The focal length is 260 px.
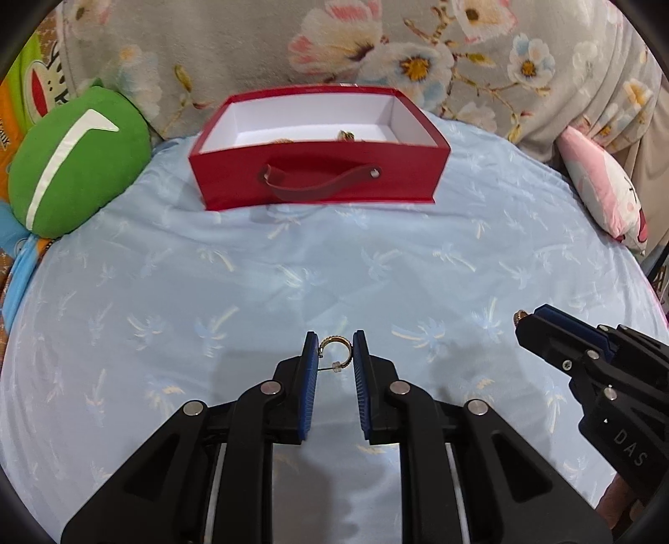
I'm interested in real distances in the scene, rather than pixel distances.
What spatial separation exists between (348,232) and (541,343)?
0.770 feet

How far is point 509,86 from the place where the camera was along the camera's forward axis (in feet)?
1.288

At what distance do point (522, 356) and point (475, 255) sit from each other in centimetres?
13.9

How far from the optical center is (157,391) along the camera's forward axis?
0.540ft

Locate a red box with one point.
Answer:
[317,184]

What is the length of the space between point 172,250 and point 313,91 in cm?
37.6

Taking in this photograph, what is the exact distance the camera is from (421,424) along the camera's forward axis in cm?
6.2

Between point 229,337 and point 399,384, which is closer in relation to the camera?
point 399,384

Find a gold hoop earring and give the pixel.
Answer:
(333, 341)

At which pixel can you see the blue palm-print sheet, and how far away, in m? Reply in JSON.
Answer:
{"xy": [292, 272], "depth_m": 0.255}

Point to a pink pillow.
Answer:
(602, 196)

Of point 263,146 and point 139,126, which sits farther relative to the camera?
point 139,126

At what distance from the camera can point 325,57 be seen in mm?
375

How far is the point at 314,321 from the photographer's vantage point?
221 mm

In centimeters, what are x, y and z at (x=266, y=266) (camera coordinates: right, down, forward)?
(-7.0, -0.5, 25.7)

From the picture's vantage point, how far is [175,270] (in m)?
0.248

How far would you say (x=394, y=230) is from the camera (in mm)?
303

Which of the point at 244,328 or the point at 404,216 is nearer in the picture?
the point at 244,328

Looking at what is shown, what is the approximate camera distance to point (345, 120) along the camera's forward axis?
46.1 cm

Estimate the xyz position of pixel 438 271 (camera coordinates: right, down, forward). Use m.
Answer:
(0.114, 0.000, 0.266)

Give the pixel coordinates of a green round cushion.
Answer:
[75,163]

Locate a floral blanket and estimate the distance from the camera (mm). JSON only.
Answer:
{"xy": [376, 54], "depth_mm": 374}

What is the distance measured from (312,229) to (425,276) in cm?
13.8
